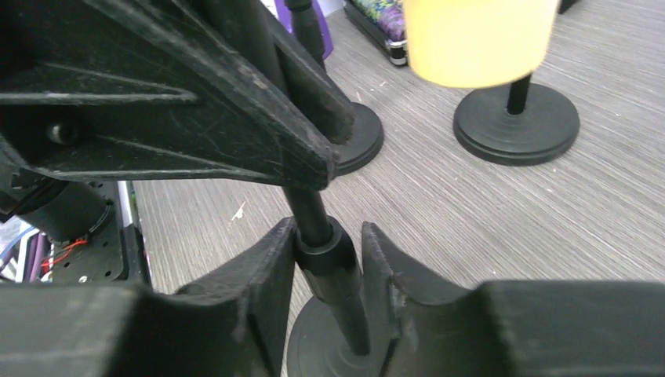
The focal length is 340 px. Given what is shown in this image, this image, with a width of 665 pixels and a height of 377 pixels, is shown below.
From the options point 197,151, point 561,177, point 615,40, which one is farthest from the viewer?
point 615,40

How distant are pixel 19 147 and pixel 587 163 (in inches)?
14.70

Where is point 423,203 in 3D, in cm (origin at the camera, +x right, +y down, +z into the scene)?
(8.1, 1.2, 30.9)

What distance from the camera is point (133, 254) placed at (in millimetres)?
338

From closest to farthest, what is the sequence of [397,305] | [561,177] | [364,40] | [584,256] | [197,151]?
[397,305]
[197,151]
[584,256]
[561,177]
[364,40]

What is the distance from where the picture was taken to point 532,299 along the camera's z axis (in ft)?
0.108

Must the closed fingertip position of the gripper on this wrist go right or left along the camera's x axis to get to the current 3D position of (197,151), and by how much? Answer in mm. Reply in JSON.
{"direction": "left", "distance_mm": 34}

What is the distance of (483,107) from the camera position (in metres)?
0.346

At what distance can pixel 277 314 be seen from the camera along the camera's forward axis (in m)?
0.103

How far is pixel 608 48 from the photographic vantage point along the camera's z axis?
39.1 cm

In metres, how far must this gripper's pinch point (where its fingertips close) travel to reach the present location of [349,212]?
0.171

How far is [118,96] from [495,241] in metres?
0.272

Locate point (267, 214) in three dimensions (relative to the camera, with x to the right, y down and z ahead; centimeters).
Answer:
(-6.7, 2.4, 33.9)

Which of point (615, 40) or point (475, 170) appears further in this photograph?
point (615, 40)

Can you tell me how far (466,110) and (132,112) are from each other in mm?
332

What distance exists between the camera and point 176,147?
9.2 cm

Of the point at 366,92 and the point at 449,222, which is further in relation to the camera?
the point at 366,92

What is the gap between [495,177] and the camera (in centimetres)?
31.1

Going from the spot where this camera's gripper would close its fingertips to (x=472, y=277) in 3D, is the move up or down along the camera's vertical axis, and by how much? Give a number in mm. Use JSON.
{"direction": "down", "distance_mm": 50}

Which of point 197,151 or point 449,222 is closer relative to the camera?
point 197,151

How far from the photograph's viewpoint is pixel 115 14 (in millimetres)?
64

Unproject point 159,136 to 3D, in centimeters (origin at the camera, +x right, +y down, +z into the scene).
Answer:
(-4.7, -1.4, 9.0)

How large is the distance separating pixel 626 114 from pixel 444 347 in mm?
396

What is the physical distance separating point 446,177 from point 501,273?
10.2 centimetres

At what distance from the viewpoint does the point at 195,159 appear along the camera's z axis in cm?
9.2

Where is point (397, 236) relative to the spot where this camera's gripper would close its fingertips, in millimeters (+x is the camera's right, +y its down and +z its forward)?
(57, 24, 143)

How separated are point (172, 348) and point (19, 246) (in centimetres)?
47.7
